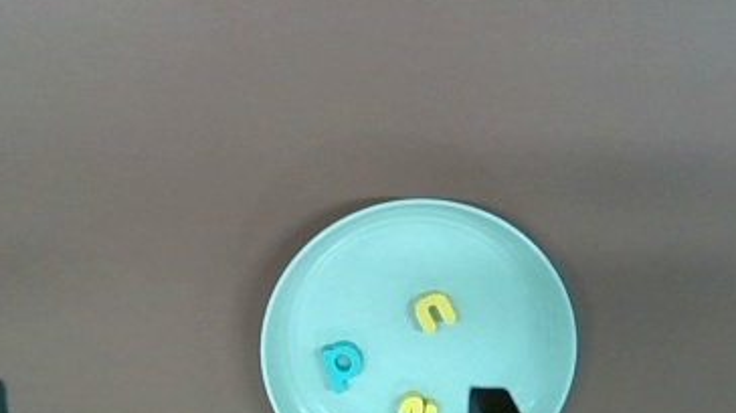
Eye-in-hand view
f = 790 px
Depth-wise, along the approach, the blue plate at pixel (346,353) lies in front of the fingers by 12.9 inches.
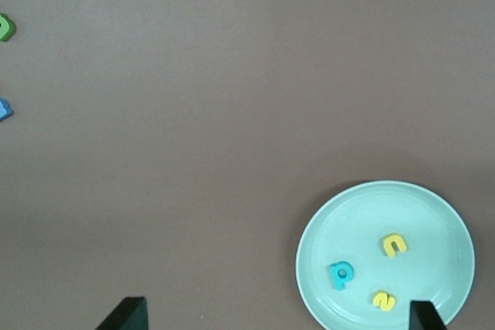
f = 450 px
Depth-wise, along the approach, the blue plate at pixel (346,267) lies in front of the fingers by 13.0 inches.
